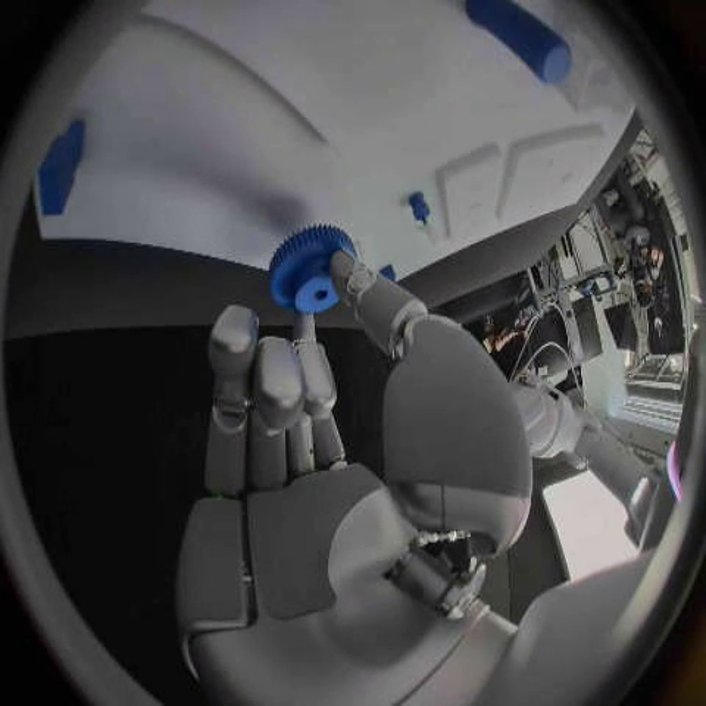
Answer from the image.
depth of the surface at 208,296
Approx. 0.187 m.

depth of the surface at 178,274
Approx. 0.133 m.

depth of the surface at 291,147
Approx. 0.081 m.

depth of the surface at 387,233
Approx. 0.180 m.

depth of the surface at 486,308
Approx. 1.224 m.

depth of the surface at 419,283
Approx. 0.380 m.

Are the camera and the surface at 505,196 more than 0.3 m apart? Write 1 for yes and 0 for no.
0

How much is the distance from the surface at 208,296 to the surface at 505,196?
Approx. 0.322 m.

